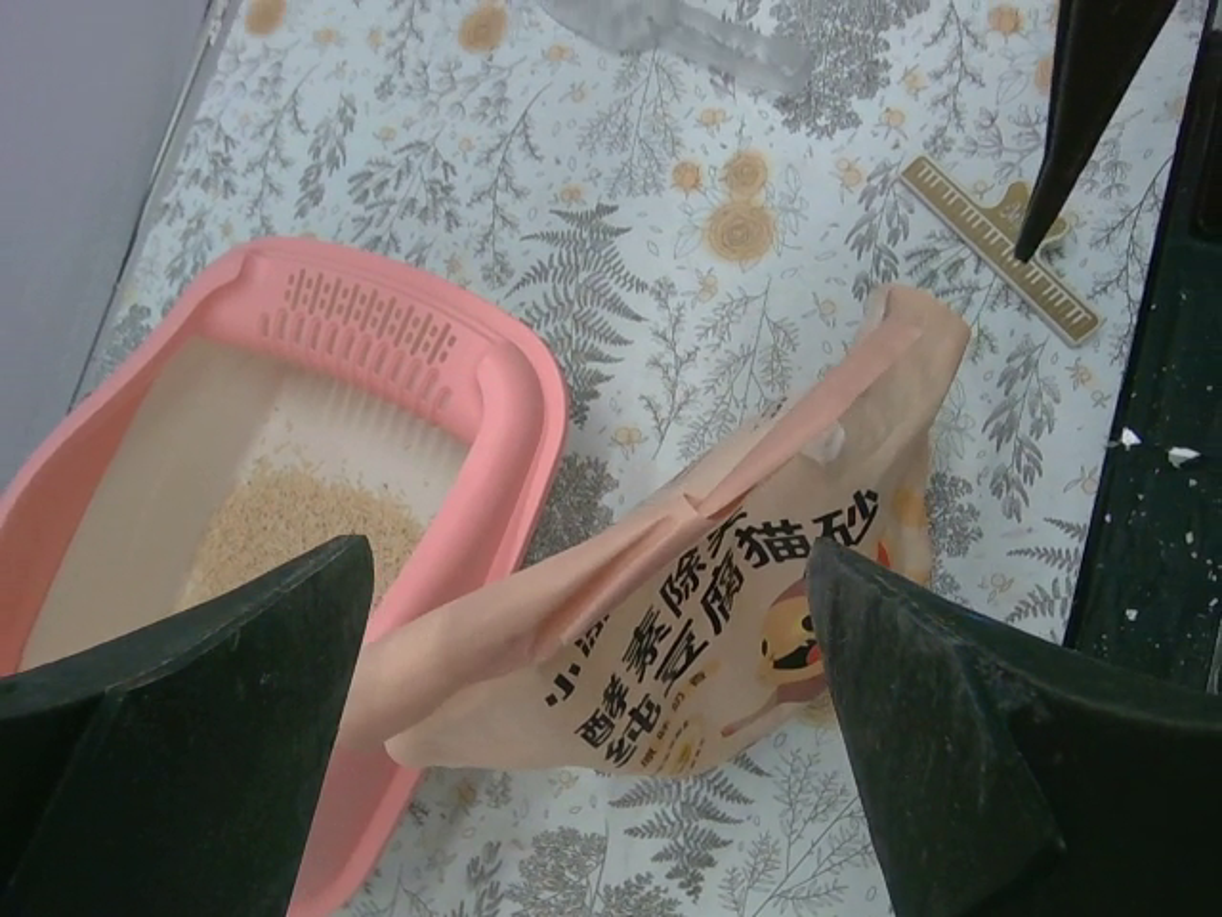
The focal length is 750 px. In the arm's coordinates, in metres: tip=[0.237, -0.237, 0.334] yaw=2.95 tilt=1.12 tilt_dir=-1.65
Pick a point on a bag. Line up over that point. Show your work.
Bag: pixel (655, 648)
Where the gripper would land: (646, 582)
Error right in the picture ≈ -0.005 m
Error up in the picture ≈ -0.019 m
Picture right, in the arm's axes = (cos(yaw), sin(yaw)) = (cos(2.95), sin(2.95)) = (-0.982, 0.190)
Picture up, in the arm's axes = (-sin(yaw), cos(yaw)) = (-0.190, -0.982)
Move = error right × picture right + error up × picture up = -0.005 × (-0.982, 0.190) + (-0.019) × (-0.190, -0.982) = (0.009, 0.018) m
Target = tip + move = (0.237, -0.237) + (0.009, 0.018) = (0.246, -0.219) m
Length of the move = √(0.009² + 0.018²) = 0.02012 m
Lined up before the move (within 0.02 m)? 0.02012 ≥ 0.02, so no
